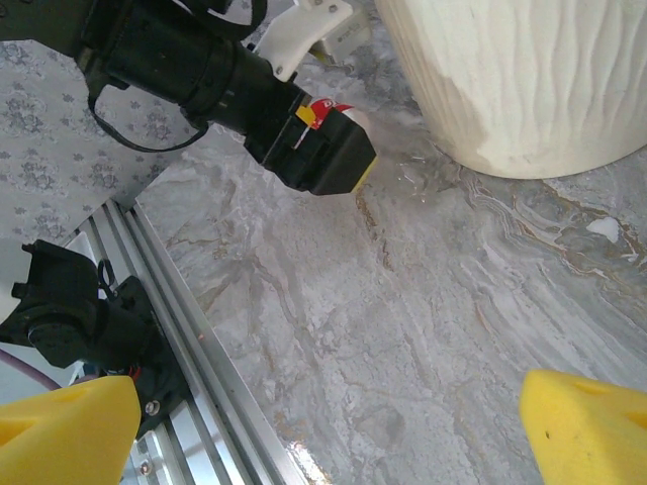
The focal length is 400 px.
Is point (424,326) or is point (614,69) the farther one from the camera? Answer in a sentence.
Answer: From the camera's viewpoint, the farther of point (424,326) and point (614,69) is point (424,326).
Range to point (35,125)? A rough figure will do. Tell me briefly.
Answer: The image puts point (35,125) at a depth of 54 cm.
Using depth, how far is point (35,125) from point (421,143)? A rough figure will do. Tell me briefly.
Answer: The distance of point (35,125) from point (421,143) is about 52 cm.
